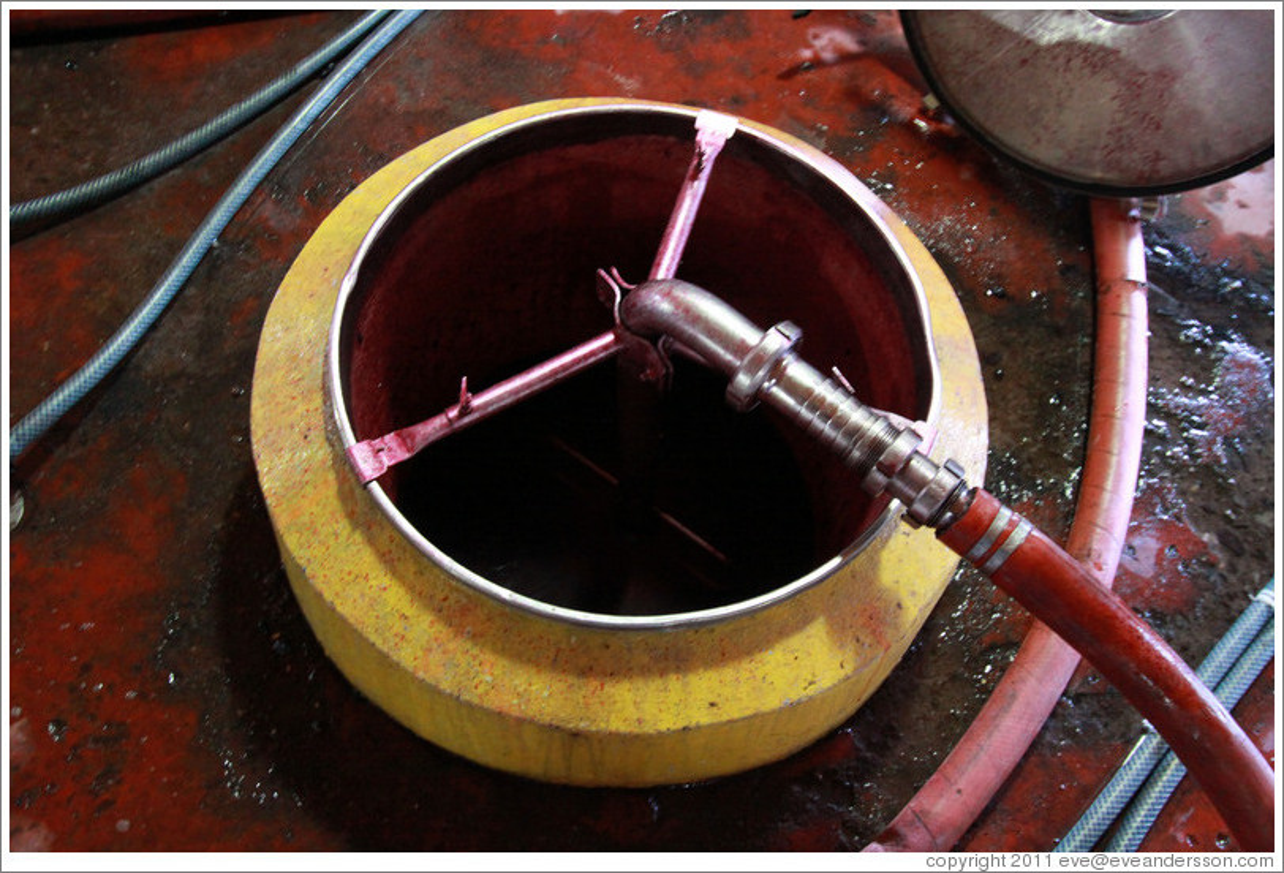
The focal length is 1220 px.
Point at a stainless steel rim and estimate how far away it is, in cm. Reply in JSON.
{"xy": [573, 616], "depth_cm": 90.1}
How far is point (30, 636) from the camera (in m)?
1.205
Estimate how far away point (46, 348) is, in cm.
137.9
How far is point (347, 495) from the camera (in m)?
0.999
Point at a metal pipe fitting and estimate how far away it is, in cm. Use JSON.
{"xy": [797, 393], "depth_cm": 92.7}
